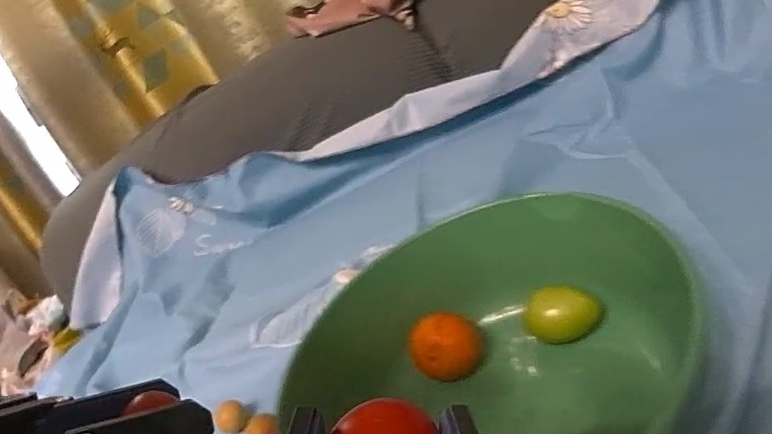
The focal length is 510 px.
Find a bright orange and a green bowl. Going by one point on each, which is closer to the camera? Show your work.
Bright orange: pixel (446, 347), depth ≈ 28.8 cm
Green bowl: pixel (605, 394), depth ≈ 23.9 cm
Compare the depths: 23.9 < 28.8
Answer: green bowl
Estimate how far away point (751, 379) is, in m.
0.197
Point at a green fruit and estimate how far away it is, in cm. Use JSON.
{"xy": [559, 313], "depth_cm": 27.0}
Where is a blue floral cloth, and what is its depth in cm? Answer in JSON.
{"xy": [765, 80], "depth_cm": 36.9}
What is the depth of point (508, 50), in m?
0.546
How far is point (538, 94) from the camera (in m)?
0.537
